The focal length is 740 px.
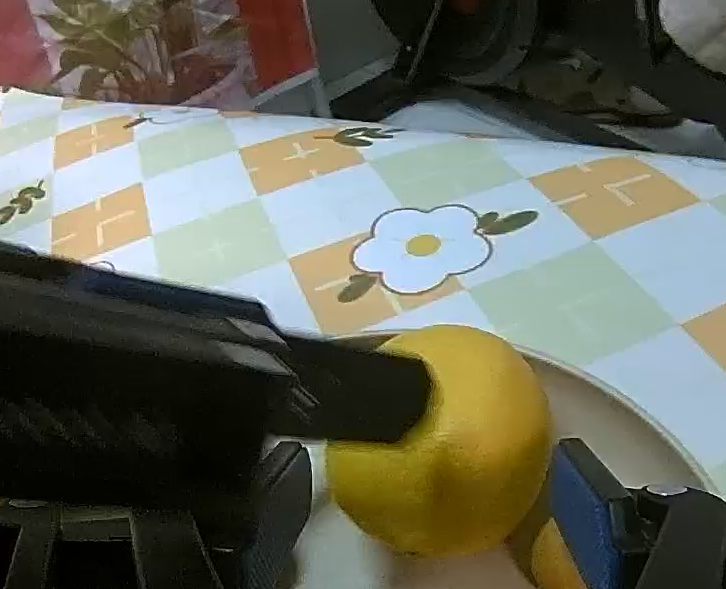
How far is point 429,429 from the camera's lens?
159mm

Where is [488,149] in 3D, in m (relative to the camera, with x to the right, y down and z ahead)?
(0.059, -0.069, 0.346)

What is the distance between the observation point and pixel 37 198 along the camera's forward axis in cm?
40.4

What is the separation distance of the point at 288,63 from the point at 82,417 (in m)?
1.091

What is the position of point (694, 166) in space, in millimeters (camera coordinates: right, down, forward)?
(147, -57, 308)

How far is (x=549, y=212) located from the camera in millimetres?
299

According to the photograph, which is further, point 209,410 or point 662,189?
point 662,189

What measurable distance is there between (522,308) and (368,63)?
1237 millimetres

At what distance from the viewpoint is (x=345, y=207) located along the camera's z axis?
1.086 feet

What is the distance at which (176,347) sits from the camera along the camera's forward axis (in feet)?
0.269

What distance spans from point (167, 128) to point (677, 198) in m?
0.296

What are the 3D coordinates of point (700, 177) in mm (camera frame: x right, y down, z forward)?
(145, -51, 298)

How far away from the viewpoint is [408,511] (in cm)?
16.1

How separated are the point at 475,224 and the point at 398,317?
0.058 metres

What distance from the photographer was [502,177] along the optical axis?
324 mm

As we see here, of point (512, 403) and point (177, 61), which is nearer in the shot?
point (512, 403)

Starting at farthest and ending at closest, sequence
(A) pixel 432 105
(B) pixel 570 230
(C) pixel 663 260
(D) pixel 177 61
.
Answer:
(A) pixel 432 105 > (D) pixel 177 61 > (B) pixel 570 230 > (C) pixel 663 260

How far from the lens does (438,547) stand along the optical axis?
169 millimetres

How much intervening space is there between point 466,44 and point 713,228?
1.005 meters

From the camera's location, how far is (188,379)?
0.272ft

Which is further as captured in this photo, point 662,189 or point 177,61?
point 177,61

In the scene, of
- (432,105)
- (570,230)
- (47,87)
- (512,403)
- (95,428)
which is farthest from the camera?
(432,105)

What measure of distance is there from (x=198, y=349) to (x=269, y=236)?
243 mm
